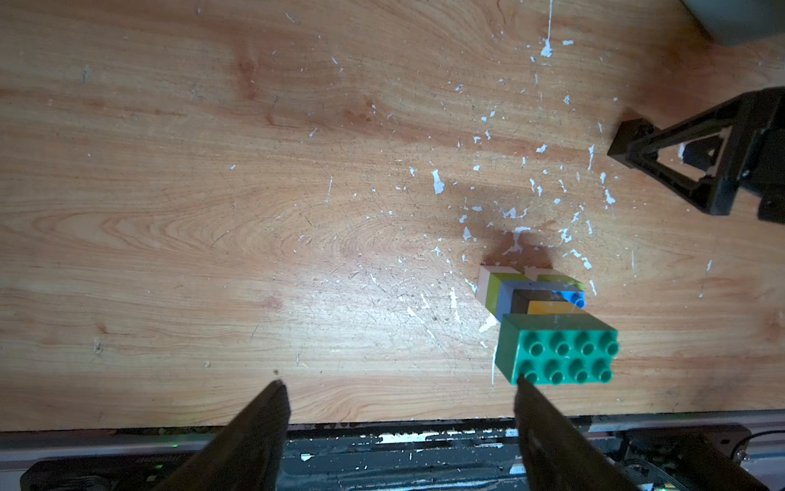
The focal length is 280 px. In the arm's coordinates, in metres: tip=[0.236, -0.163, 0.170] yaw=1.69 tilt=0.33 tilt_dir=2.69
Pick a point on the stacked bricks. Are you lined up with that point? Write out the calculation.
Stacked bricks: pixel (557, 352)
Where the gripper would land: (365, 264)
Gap right in the image ≈ 0.093 m
Gap up in the image ≈ -0.018 m
Image right, in the arm's axes = (cos(yaw), sin(yaw)) = (cos(1.69), sin(1.69)) = (-0.119, 0.993)
Image up, in the arm's axes = (-sin(yaw), cos(yaw)) = (-0.993, -0.119)
Move = gap right × image right + gap up × image up = 0.093 × (-0.119, 0.993) + (-0.018) × (-0.993, -0.119) = (0.007, 0.094) m
Goal = tip + move = (0.236, -0.163) + (0.007, 0.094) = (0.243, -0.069) m
Length of the move = √(0.007² + 0.094²) = 0.094 m
Lined up (within 0.02 m)? 0.094 ≥ 0.02, so no
